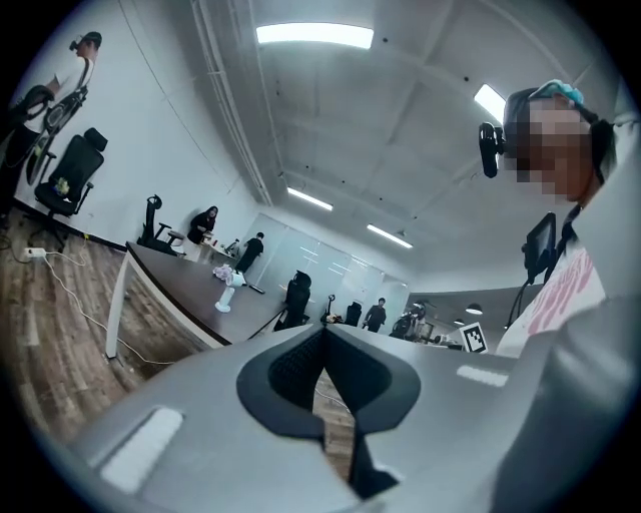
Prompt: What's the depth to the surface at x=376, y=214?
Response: 13.9 feet

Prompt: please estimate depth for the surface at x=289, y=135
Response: 9.8 feet

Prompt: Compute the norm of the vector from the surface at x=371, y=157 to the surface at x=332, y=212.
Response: 7.3 feet

